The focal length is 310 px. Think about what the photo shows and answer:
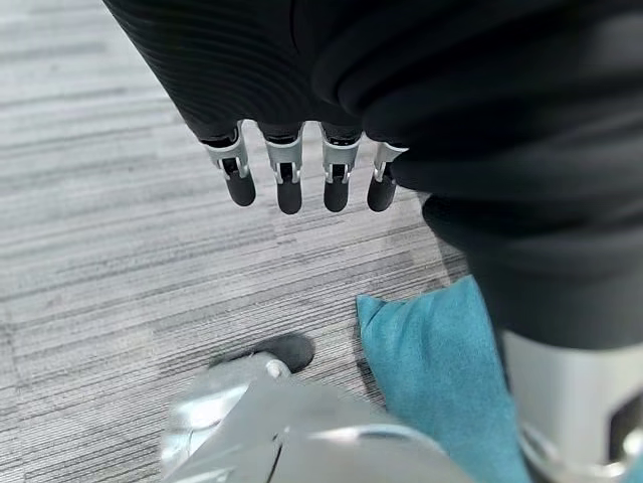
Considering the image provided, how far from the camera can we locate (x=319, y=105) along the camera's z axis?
0.089 meters

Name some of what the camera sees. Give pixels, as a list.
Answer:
- blue cushion (431, 373)

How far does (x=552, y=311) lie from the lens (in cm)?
6.4

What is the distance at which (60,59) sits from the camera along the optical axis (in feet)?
2.134

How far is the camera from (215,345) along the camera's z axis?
0.532 m

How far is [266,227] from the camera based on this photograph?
2.000ft

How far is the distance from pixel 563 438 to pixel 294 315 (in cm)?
50.5

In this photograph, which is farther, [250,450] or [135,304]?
[135,304]

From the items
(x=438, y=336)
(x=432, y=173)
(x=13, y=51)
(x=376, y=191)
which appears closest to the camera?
(x=432, y=173)

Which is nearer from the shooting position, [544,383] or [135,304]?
[544,383]

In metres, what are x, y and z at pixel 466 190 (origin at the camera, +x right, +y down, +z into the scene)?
(0.026, -0.013, 0.060)

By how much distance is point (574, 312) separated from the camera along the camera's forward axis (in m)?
0.061

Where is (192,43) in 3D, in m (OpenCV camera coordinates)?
(-0.030, -0.047, 0.069)

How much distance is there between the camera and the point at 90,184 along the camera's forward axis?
1.905 ft

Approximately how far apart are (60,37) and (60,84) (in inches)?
5.13

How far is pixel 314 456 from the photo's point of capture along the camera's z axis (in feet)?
0.549

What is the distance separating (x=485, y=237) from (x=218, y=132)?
0.298ft

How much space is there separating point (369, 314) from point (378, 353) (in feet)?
0.246
